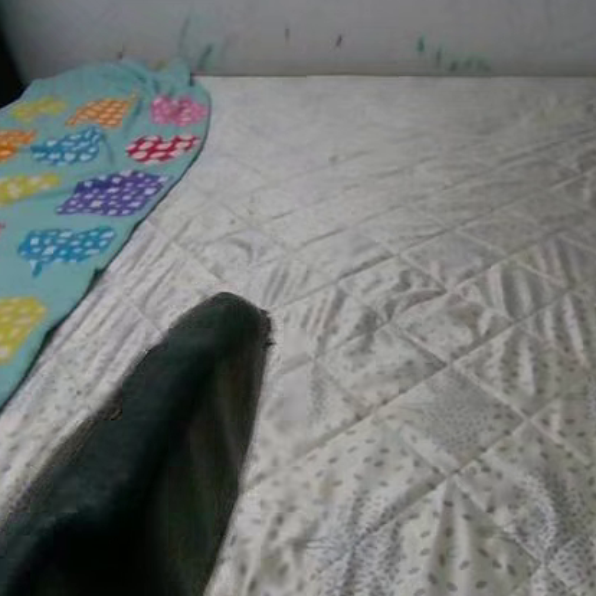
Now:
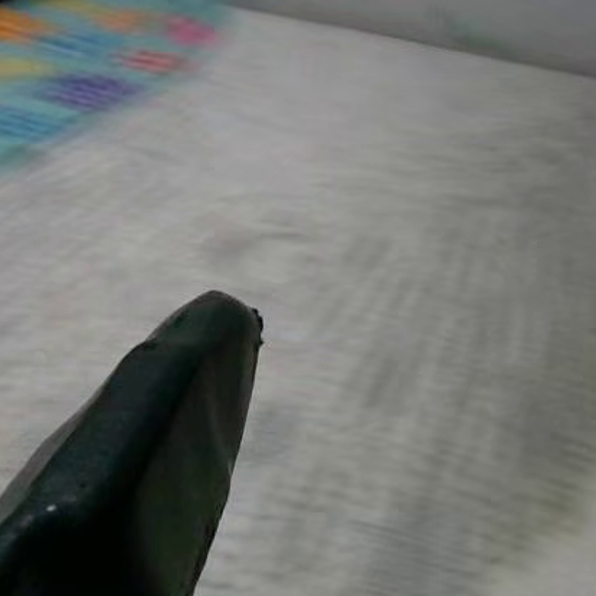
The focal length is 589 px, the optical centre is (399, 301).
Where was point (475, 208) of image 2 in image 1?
[575, 225]
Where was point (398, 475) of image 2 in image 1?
out of view
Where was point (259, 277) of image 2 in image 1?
[429, 347]
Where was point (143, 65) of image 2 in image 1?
[155, 154]
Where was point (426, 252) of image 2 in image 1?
[565, 281]
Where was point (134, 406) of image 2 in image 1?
on the gripper
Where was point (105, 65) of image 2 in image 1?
[117, 162]
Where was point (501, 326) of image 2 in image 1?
out of view
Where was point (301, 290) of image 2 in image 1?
[480, 349]
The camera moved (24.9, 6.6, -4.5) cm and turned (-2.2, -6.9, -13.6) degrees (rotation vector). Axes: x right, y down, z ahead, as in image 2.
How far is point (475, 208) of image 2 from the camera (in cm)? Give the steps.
Match in image 1: (575, 225)
Lens distortion: small
With the camera's turn undone = (575, 225) rotated by (2.2, 6.9, 13.6) degrees = (673, 253)
Shift in x = 673 - 475 = 198 px
Pixels from centre = 673 - 399 = 274 px
Depth = (focal length * move right - pixels from centre * move ahead) / shift = (589 * 24.9 - 274 * (-4.5)) / 198 = (14666.1 - (-1233)) / 198 = 15899.1 / 198 = 80.3 cm
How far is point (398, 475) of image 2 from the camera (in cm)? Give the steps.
Match in image 1: out of view, so can't triangulate
Depth by eye: about 47.5 cm
